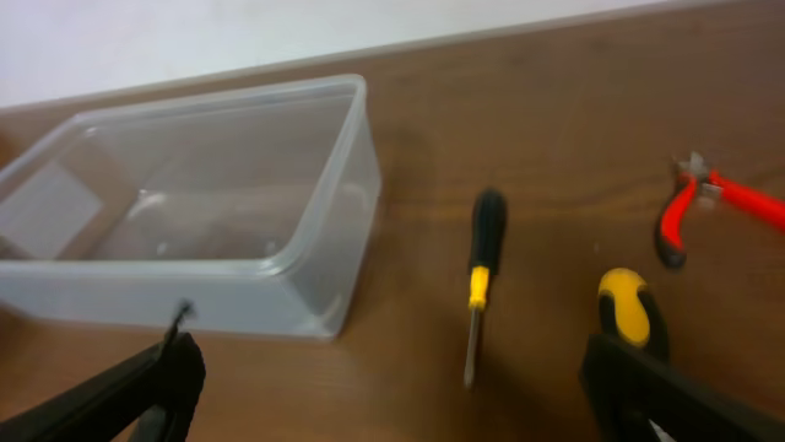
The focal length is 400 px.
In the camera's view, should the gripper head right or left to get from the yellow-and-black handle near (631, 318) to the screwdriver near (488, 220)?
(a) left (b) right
(a)
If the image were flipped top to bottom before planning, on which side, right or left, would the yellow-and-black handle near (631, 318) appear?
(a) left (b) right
(b)
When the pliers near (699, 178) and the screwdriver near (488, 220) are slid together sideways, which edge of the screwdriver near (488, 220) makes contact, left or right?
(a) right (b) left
(a)
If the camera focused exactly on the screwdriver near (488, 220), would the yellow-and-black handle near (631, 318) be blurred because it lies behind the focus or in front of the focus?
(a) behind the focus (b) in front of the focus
(b)
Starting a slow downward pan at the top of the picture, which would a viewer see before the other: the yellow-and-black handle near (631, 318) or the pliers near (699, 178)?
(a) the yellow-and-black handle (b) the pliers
(b)
